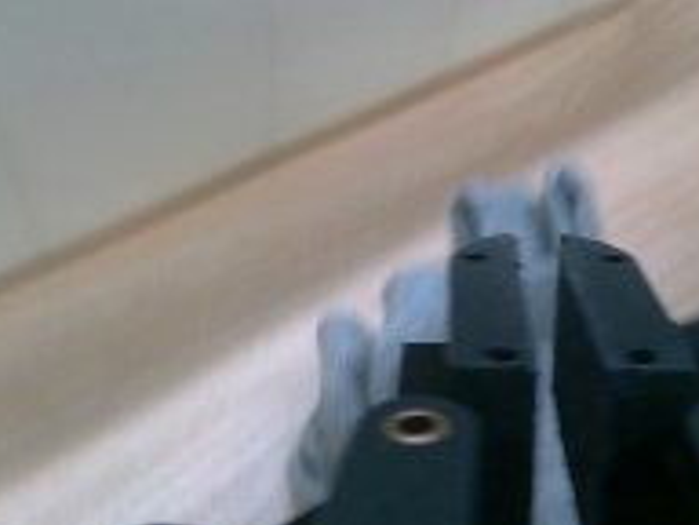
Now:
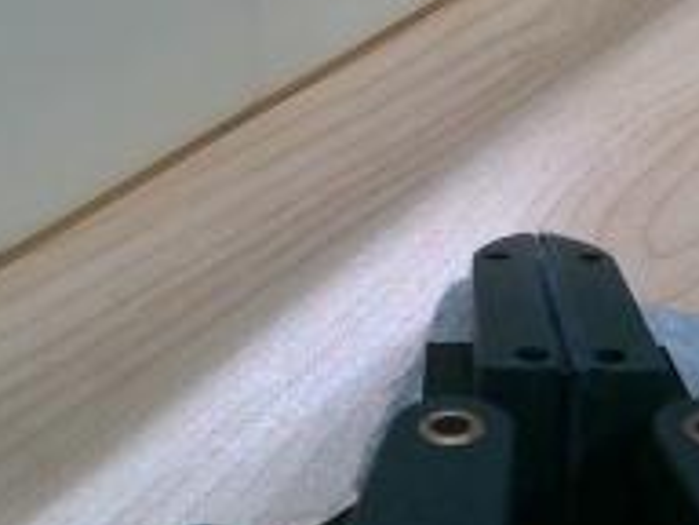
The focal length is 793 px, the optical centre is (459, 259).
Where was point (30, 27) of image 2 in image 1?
[94, 81]
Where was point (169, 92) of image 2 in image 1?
[199, 140]
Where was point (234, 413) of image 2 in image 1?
[219, 405]
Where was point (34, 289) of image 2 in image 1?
[71, 290]
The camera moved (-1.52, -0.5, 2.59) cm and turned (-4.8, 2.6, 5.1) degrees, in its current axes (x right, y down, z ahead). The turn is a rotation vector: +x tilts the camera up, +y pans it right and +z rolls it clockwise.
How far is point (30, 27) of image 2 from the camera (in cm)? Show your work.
Match in image 1: (94, 81)
Lens distortion: small
With the camera's turn undone = (94, 81) rotated by (4.8, -2.6, -5.1) degrees = (23, 41)
Parallax in y = 41 - 27 = 14 px
Pixels from centre = 41 - 259 = -218 px
Depth = (focal length * move down - pixels from centre * move ahead) / parallax = (793 * (-0.5) - (-218) * 2.59) / 14 = (-396.5 - (-564.62)) / 14 = 168.12 / 14 = 12.0 cm
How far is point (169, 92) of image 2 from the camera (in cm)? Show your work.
Match in image 1: (199, 140)
Lens distortion: small
With the camera's turn undone = (199, 140) rotated by (4.8, -2.6, -5.1) degrees = (141, 95)
Parallax in x = 141 - 169 = -28 px
Pixels from centre = 141 - 459 = -318 px
Depth = (focal length * move right - pixels from centre * move ahead) / parallax = (793 * (-1.52) - (-318) * 2.59) / (-28) = (-1205.36 - (-823.62)) / (-28) = -381.74 / (-28) = 13.6 cm
